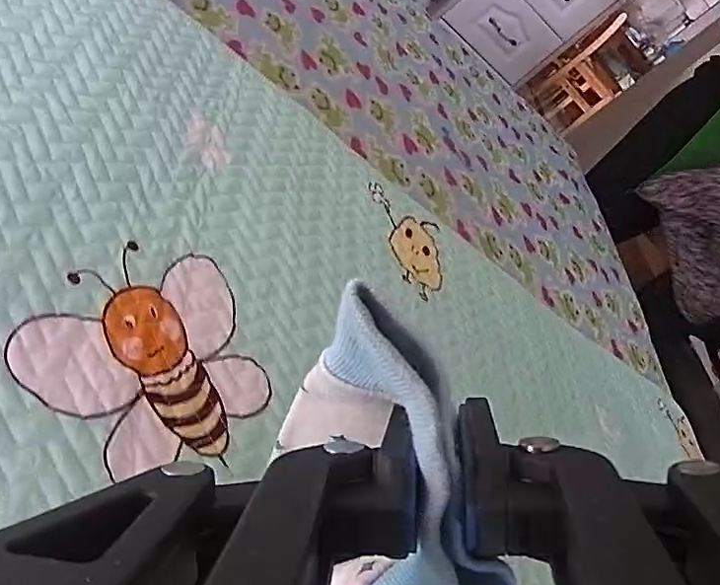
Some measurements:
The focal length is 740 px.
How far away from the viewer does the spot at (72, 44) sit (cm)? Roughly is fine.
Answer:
52 cm
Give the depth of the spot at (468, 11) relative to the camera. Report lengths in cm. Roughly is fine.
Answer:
230 cm
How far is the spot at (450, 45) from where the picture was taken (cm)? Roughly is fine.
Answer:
140 cm
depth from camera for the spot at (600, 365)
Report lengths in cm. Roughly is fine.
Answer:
97 cm
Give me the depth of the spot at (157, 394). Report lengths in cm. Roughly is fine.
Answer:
41 cm
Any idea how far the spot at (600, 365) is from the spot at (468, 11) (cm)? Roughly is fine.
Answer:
169 cm
